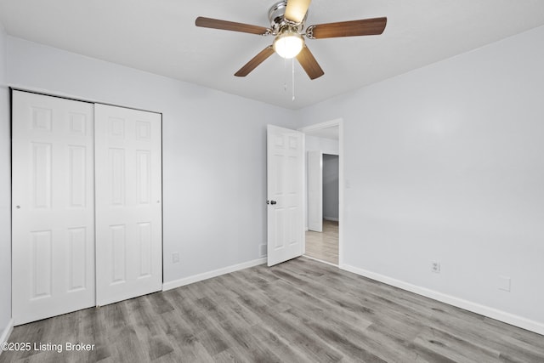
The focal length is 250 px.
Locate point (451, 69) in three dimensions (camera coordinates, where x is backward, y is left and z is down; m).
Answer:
(-2.53, -1.84, -1.15)

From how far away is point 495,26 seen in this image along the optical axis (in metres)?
2.04

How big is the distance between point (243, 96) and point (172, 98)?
1034 mm

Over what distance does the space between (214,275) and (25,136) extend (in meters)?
2.45

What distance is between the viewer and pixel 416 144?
2809 mm

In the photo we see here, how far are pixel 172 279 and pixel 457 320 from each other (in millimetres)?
2978

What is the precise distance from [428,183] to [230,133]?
2539 mm

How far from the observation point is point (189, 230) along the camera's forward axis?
3127 mm

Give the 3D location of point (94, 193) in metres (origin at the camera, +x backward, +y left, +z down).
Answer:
(-2.54, 1.82, 0.12)

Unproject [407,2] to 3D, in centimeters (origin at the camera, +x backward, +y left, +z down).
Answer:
(-175, -96, -127)

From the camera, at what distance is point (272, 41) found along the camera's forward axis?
2227 mm

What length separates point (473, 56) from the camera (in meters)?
2.40

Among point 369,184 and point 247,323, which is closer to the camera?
point 247,323

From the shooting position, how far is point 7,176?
2088 millimetres

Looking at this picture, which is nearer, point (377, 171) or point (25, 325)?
point (25, 325)

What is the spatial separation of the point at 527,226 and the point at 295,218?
2.68 metres

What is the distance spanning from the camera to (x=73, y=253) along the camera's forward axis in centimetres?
244

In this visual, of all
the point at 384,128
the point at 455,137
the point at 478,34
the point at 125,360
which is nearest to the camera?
the point at 125,360

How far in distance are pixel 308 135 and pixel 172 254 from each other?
15.2 feet

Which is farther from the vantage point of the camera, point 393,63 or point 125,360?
point 393,63

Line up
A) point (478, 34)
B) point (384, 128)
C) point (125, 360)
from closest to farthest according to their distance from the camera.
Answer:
point (125, 360), point (478, 34), point (384, 128)

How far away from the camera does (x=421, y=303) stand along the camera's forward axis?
2572mm

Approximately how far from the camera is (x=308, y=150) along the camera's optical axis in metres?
6.55
